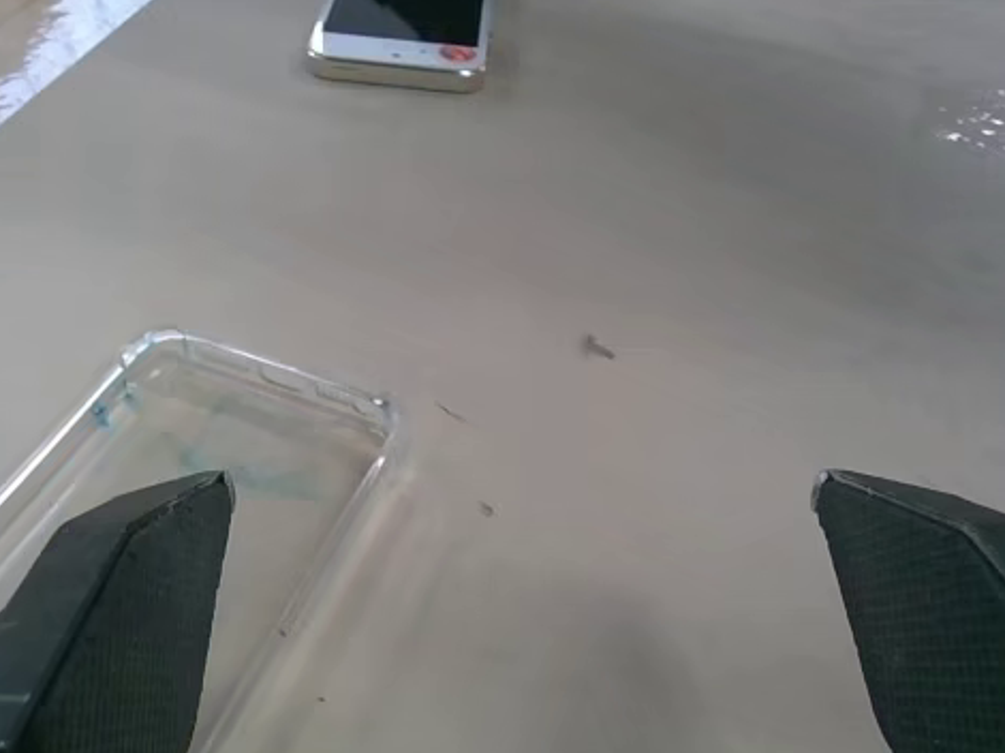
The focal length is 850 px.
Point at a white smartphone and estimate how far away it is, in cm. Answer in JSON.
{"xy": [396, 26], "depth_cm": 24.7}
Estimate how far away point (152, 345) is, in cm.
16.2
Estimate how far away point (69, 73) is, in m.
0.228
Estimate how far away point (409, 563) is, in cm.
13.8
